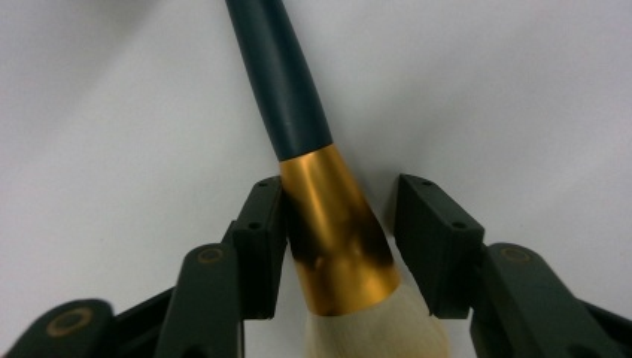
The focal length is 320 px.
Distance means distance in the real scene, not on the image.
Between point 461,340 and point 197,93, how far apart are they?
116 millimetres

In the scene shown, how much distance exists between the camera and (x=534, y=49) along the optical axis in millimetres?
95

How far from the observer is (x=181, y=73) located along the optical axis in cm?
9.7

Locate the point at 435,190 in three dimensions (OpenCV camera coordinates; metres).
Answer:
(0.030, 0.003, 0.081)

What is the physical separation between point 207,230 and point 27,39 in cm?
7.7

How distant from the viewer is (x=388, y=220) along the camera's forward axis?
101 mm

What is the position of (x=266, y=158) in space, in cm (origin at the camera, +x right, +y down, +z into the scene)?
(-1.6, -0.6, 10.2)

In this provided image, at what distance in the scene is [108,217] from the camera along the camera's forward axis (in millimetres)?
107

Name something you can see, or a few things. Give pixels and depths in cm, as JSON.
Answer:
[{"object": "gold ferrule", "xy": [339, 240], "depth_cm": 7.8}, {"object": "brush", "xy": [328, 217], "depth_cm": 7.8}]

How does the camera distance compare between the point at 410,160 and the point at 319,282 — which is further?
the point at 410,160

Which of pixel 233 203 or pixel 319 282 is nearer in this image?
pixel 319 282

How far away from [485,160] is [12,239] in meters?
0.158

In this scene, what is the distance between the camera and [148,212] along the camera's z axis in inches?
4.19

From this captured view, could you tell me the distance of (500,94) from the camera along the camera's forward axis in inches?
3.84

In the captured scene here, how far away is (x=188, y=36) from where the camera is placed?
0.310ft

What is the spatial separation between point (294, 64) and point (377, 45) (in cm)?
3.2

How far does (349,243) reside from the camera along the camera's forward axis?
0.258ft
